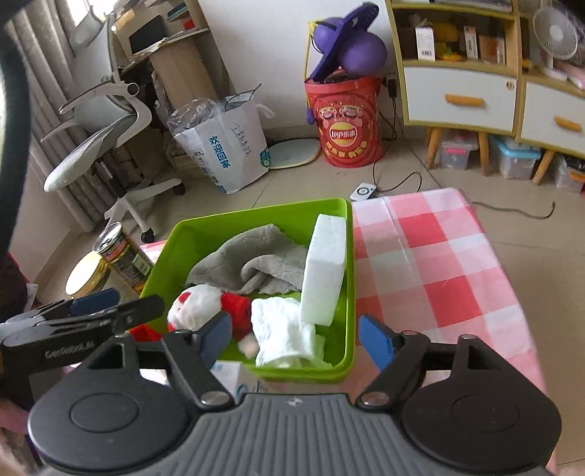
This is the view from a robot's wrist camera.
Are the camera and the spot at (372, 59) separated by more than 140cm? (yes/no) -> No.
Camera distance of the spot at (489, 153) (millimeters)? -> 723mm.
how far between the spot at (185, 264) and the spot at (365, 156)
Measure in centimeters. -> 81.1cm.
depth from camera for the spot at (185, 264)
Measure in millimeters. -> 379mm.
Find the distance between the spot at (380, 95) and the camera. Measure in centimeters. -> 88.6cm.
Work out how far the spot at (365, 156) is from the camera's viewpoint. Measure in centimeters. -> 95.6cm.
